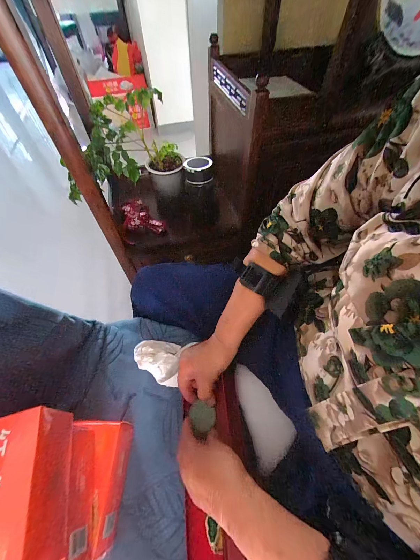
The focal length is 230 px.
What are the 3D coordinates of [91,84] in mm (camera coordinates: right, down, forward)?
(-927, -1533, 1799)

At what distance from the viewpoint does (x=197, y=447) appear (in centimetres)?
29.0

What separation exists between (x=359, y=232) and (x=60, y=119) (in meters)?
0.453

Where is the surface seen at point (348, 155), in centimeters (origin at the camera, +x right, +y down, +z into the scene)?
(14.2, -12.8, 23.7)

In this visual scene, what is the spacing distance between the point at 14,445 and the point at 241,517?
223 millimetres

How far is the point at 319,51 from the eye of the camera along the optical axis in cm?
52.1

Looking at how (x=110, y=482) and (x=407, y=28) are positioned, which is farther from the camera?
(x=407, y=28)

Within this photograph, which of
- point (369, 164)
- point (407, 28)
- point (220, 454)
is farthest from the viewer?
point (407, 28)

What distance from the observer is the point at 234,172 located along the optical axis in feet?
1.964

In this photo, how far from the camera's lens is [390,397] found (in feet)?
0.551

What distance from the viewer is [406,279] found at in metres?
0.166

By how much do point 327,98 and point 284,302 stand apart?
65.4cm

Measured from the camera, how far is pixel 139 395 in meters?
0.402

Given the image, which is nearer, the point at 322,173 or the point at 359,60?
the point at 322,173

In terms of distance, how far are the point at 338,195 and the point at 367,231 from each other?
61 mm

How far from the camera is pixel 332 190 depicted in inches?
10.04

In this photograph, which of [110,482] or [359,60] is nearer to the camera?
[110,482]

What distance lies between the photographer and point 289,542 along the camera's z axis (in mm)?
203

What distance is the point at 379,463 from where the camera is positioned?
0.200 m

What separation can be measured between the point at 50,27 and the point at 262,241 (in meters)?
0.603

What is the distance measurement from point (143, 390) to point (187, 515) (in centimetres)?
17.7

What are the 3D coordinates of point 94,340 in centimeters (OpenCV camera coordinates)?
(-22.4, 11.8, 44.6)

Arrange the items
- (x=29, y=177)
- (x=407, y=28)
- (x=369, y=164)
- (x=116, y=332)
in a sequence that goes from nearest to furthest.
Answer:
(x=369, y=164)
(x=116, y=332)
(x=407, y=28)
(x=29, y=177)
